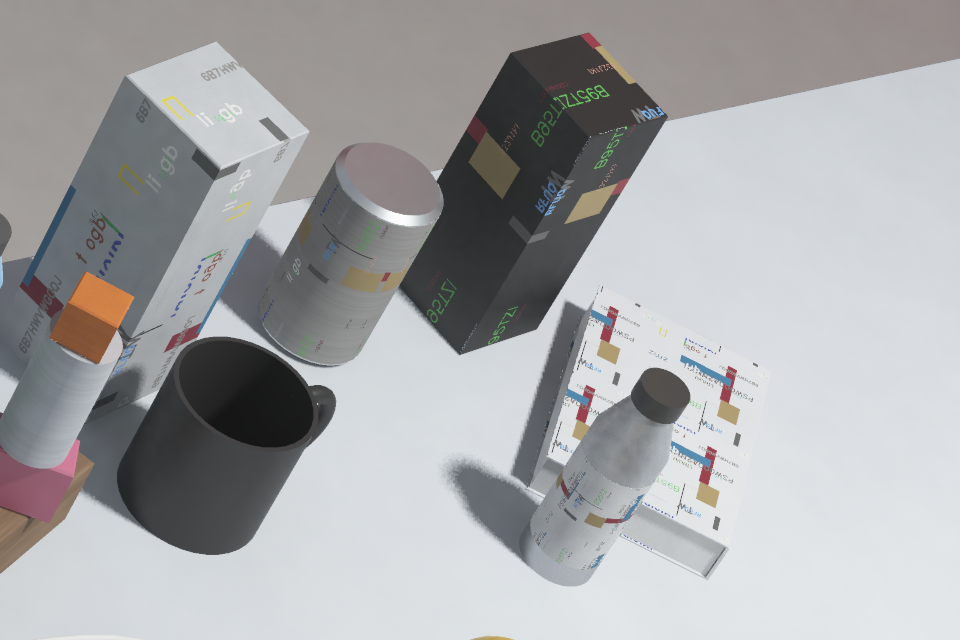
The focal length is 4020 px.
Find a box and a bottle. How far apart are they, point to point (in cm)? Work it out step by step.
Box: pixel (529, 190), depth ≈ 229.7 cm
Bottle: pixel (604, 481), depth ≈ 220.7 cm
Offset across the image ≈ 16.7 cm
Depth offset = 229.7 − 220.7 = 9.0 cm
Straight-line distance = √(offset across the image² + depth offset²) = √(16.7² + 9.0²) = 19.0 cm
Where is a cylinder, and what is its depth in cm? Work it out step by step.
Location: (53, 401)
Edges: (23, 373), (91, 408)
Span in pixels = √((91 − 23)² + (408 − 373)²) = 76 px
Physical span ≈ 3.8 cm
Depth = focal length × physical span / span in pixels = 4020 × 3.8 / 76 = 201.0 cm
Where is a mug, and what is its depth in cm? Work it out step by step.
Location: (220, 444)
Edges: (157, 537), (276, 354)
Span in pixels = √((276 − 157)² + (537 − 354)²) = 218 px
Physical span ≈ 11.7 cm
Depth = focal length × physical span / span in pixels = 4020 × 11.7 / 218 = 215.8 cm
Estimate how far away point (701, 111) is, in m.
4.00
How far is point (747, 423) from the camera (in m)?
2.39
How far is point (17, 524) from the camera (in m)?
2.04
